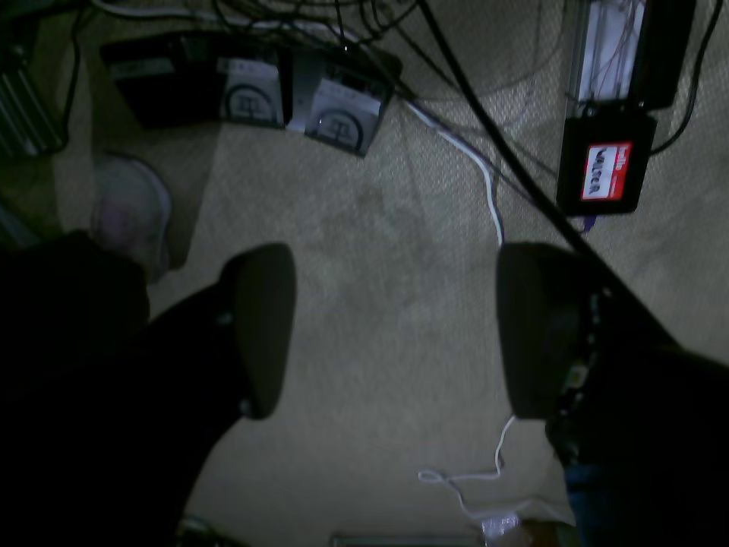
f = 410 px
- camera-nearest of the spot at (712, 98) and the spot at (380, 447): spot at (712, 98)
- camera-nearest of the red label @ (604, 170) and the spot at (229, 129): red label @ (604, 170)
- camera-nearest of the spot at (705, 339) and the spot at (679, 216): spot at (679, 216)
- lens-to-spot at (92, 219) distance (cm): 75.9
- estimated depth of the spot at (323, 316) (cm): 80.8
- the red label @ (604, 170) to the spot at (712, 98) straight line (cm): 17.9
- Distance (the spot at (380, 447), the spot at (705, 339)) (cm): 73.9
